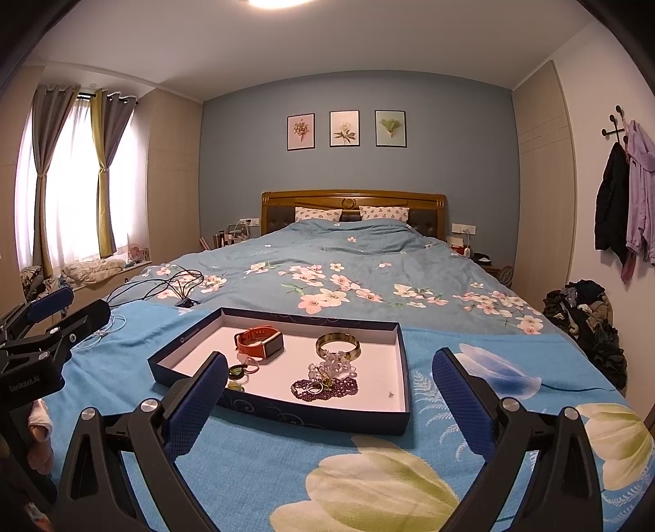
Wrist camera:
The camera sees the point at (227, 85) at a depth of 2005 millimeters.
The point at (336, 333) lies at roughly 375 millimeters from the camera.
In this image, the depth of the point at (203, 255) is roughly 1343 millimeters.
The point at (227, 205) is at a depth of 2634 millimeters.
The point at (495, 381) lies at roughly 249 millimeters from the camera.
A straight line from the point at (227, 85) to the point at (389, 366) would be 3136 millimeters long.
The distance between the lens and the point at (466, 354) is 318 millimeters.
